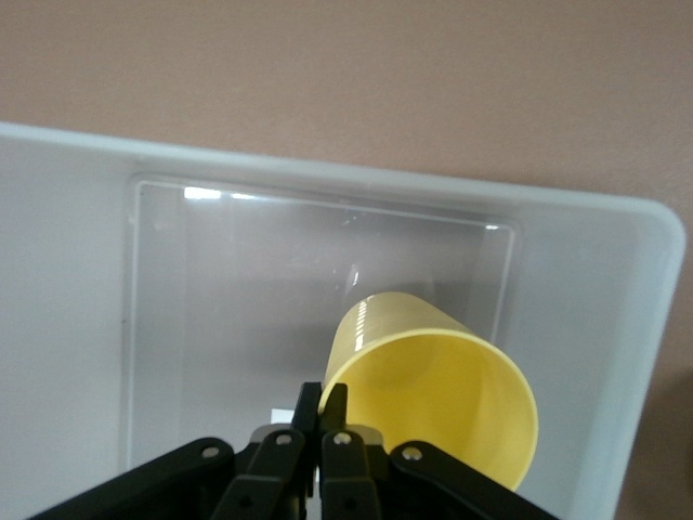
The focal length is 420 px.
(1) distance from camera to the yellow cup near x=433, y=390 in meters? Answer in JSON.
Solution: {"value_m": 0.221}
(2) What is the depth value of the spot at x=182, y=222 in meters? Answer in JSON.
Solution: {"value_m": 0.237}
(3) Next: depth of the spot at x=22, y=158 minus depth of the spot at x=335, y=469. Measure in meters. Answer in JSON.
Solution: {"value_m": 0.133}
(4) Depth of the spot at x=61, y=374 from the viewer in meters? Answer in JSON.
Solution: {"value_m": 0.252}
